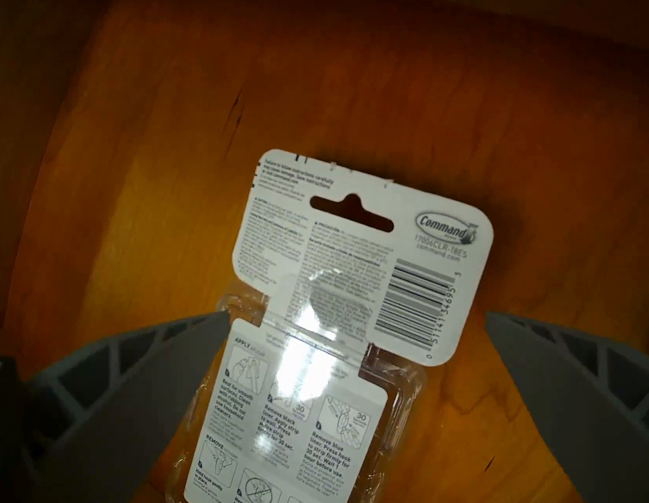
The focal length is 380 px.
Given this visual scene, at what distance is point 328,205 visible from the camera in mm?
145

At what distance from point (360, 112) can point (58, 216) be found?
0.732ft

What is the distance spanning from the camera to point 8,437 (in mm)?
53

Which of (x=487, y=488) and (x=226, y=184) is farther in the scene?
(x=226, y=184)

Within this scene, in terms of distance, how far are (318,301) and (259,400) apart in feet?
0.156

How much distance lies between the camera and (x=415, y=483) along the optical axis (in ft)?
0.515

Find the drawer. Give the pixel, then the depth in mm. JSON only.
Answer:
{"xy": [568, 134], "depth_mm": 134}

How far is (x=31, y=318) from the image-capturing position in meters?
0.267

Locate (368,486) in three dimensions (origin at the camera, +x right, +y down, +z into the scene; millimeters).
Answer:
(18, 104, 164)

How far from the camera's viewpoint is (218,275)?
199 mm

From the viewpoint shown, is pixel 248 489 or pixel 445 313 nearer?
pixel 445 313

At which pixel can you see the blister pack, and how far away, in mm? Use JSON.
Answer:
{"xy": [340, 349], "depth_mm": 140}

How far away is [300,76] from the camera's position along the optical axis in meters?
0.182

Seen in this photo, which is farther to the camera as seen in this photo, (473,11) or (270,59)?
(270,59)

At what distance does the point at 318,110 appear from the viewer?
177 millimetres

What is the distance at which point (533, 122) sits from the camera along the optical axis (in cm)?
13.9

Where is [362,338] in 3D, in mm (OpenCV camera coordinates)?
(13, 31, 137)

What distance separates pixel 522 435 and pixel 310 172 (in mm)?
134

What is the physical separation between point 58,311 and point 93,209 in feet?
0.252
